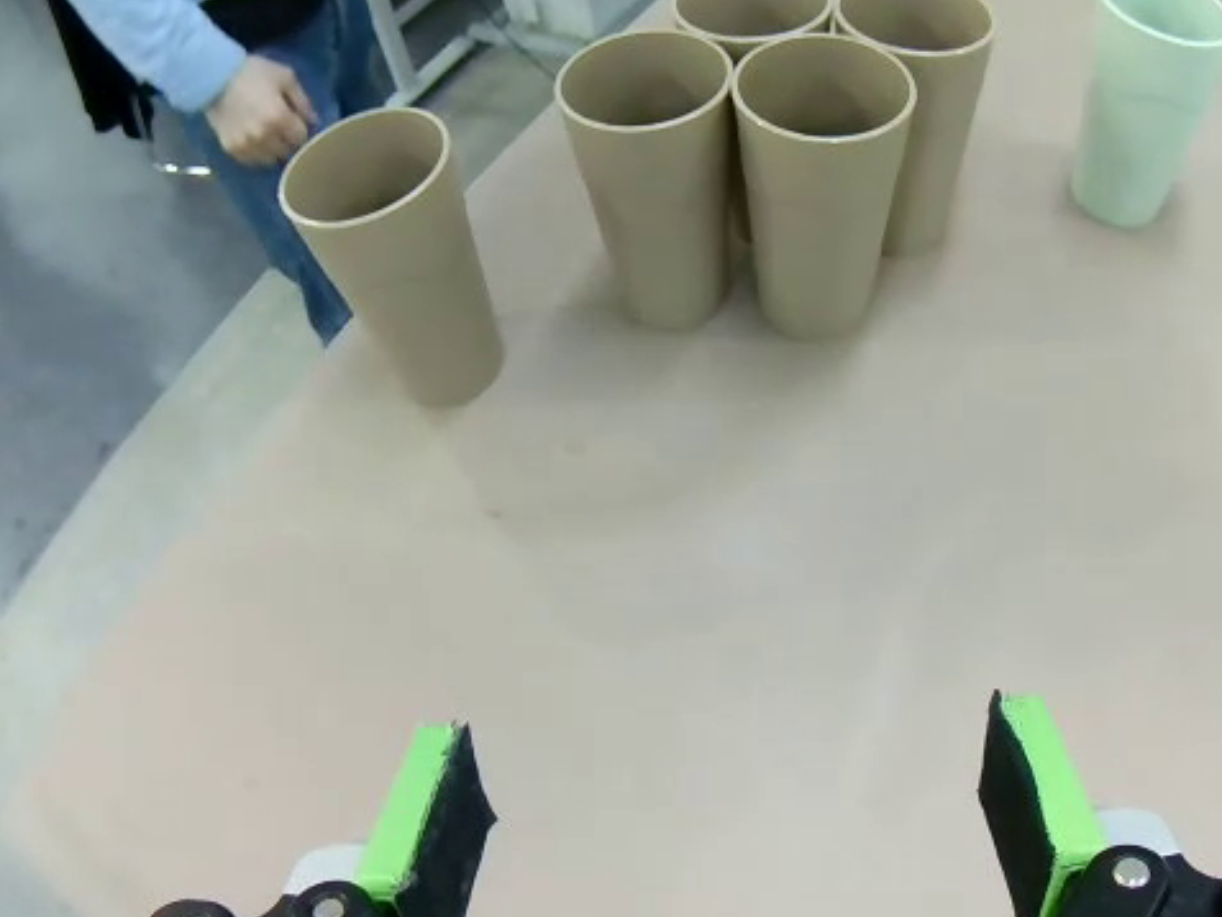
Edge to edge, how wide is the lone brown cup, in meters? Digits only.
0.075
